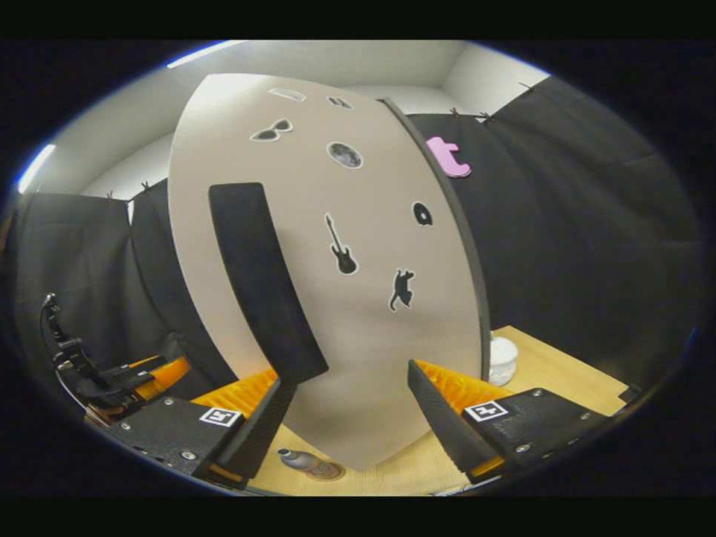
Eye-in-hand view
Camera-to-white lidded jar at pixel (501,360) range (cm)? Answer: Approximately 47.3 cm.
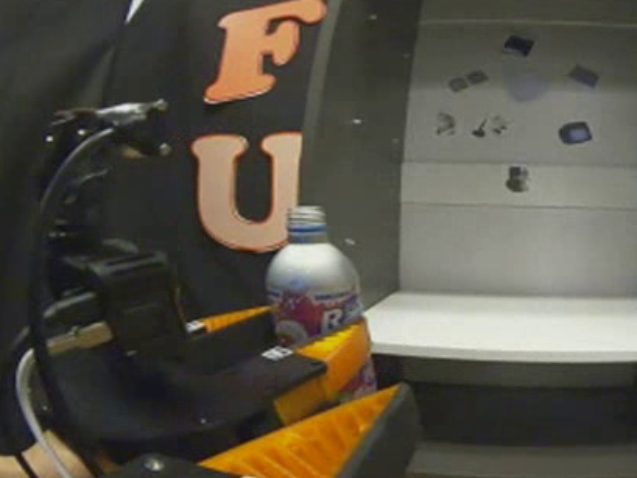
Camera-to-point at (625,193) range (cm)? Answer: Approximately 63.8 cm.
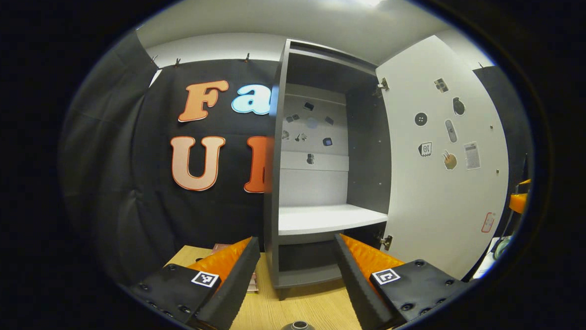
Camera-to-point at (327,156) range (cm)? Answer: Approximately 64.7 cm.
